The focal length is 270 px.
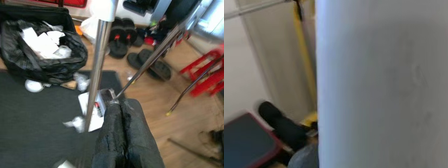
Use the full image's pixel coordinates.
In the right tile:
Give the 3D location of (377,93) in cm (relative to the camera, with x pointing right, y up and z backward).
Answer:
(0.8, -0.2, -5.0)

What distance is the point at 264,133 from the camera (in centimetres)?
79.1

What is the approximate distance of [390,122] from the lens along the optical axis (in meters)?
0.05

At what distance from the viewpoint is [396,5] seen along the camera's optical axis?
4.4cm

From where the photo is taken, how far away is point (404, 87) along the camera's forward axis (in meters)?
0.05

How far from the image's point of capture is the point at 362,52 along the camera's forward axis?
0.157 ft

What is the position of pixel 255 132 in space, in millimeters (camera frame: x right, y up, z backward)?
(-236, -140, -805)

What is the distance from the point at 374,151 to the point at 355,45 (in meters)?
0.02

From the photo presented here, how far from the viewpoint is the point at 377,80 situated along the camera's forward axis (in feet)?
0.16

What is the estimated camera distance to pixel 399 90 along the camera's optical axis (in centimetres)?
4.9

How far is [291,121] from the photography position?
0.81 meters

